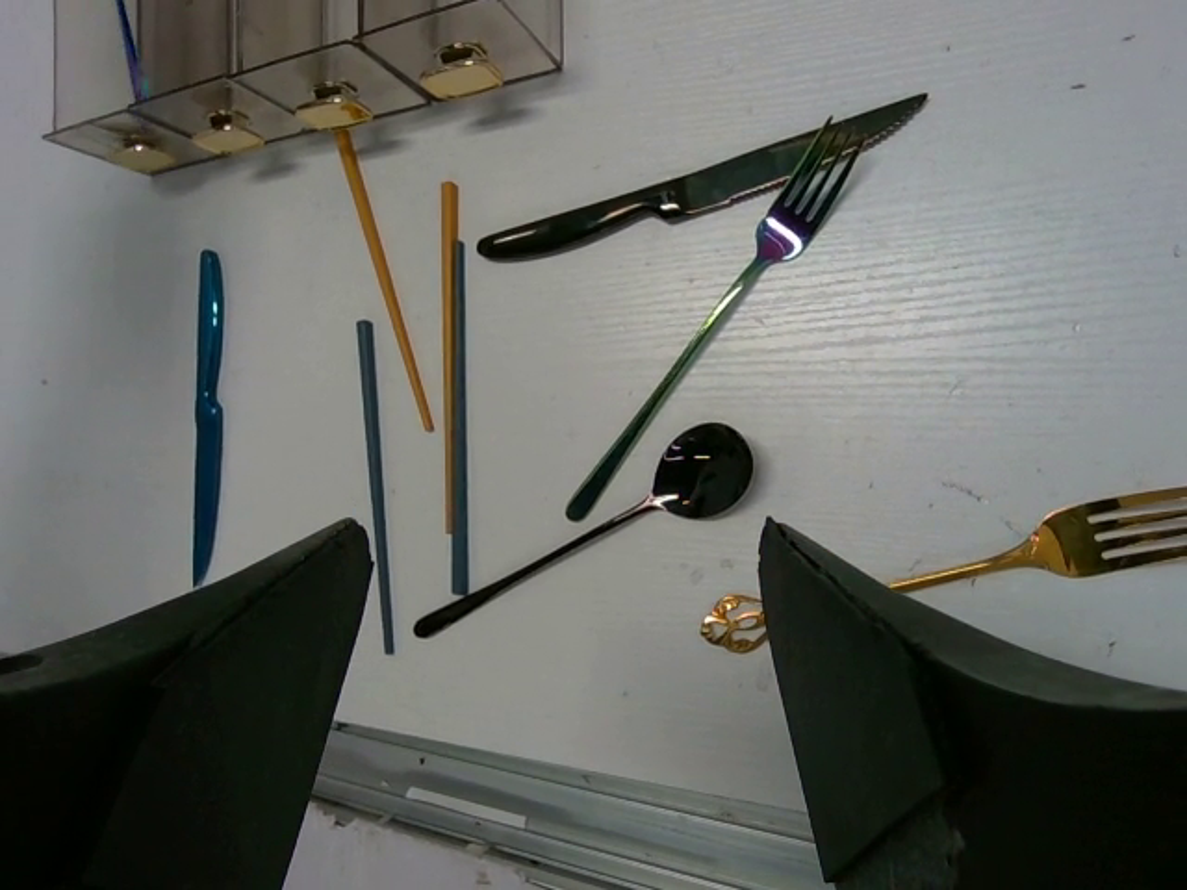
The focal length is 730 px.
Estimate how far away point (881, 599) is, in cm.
10.0
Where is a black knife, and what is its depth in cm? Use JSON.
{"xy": [755, 171], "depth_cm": 32.5}
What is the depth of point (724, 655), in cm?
33.0
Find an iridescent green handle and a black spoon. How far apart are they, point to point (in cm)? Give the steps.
Iridescent green handle: pixel (596, 483), depth ≈ 35.6 cm
Black spoon: pixel (707, 468), depth ≈ 31.2 cm
Offset in the image plane ≈ 4.8 cm
Depth offset = 35.6 - 31.2 = 4.4 cm
Straight-line distance = sqrt(offset in the image plane^2 + depth offset^2) = sqrt(4.8^2 + 4.4^2) = 6.5 cm
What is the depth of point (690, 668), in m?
0.34
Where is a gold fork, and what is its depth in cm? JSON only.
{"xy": [1106, 536], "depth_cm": 27.1}
